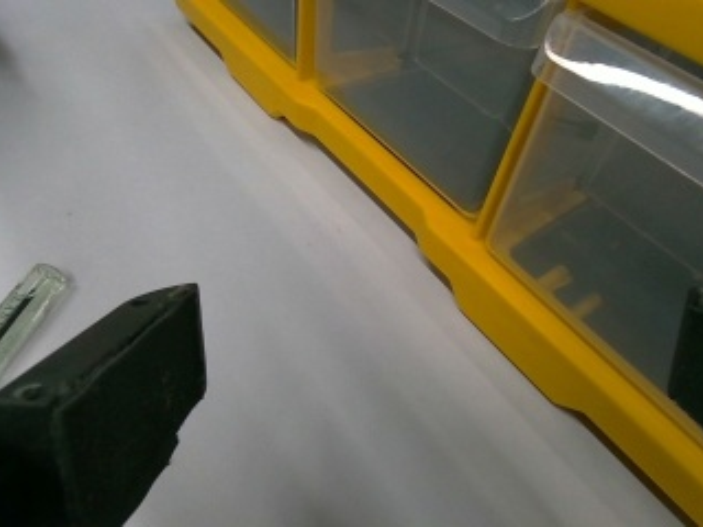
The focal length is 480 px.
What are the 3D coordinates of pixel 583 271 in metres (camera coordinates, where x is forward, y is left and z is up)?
(0.139, -0.070, -0.002)

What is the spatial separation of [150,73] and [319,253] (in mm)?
158

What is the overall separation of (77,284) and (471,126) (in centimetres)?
14.8

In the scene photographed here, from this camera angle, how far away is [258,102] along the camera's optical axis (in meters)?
0.258

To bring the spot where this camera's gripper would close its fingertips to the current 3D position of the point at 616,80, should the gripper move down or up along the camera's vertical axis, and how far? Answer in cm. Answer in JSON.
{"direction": "up", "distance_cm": 4.7}

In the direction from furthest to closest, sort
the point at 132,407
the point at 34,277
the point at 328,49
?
the point at 328,49 → the point at 34,277 → the point at 132,407

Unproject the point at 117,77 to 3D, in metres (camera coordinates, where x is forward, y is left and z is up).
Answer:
(0.263, 0.124, 0.099)

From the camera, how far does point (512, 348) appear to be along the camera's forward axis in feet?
0.535

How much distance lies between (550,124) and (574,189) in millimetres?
20

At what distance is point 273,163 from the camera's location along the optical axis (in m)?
0.229

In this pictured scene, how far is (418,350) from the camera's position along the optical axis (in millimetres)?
169

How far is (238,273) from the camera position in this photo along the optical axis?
0.604ft

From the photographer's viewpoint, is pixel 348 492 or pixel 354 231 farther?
pixel 354 231

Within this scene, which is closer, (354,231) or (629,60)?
(629,60)

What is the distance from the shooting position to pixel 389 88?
7.41 inches

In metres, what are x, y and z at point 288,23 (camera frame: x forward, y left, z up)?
(0.230, 0.030, 0.115)

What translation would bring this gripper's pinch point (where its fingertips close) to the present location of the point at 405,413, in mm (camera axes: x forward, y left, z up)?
(42, 0, -42)

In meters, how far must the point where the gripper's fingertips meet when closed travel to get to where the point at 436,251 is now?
0.071

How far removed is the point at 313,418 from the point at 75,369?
0.314 feet

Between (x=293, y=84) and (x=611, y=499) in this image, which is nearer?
(x=611, y=499)

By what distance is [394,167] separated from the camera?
0.197 meters

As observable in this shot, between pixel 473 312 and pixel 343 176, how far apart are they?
93 mm

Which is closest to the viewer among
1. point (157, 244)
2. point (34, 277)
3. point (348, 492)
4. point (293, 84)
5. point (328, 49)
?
point (348, 492)

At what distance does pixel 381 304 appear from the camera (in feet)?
0.593

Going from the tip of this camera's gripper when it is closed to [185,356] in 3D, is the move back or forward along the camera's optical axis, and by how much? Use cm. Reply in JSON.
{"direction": "back", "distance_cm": 2.5}

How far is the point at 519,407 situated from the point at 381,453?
0.050 m

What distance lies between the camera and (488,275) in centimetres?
16.4
